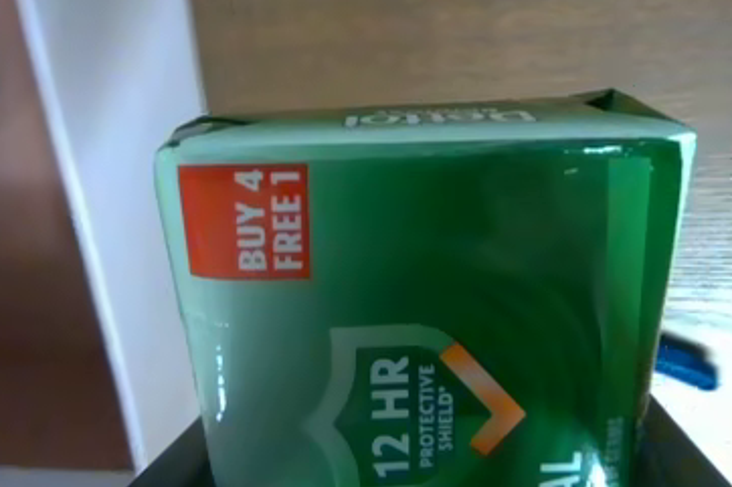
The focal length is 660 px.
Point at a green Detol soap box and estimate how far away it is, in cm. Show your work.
Pixel: (421, 249)
Edge pixels: (187, 323), (658, 323)
Size in pixels = 658 - 187 = 471 px
Real size: about 4.9 cm
Depth = focal length * real size / size in pixels = 660 * 4.9 / 471 = 6.9 cm
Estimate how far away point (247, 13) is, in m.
0.25
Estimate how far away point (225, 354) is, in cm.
6.8
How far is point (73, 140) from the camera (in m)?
0.17
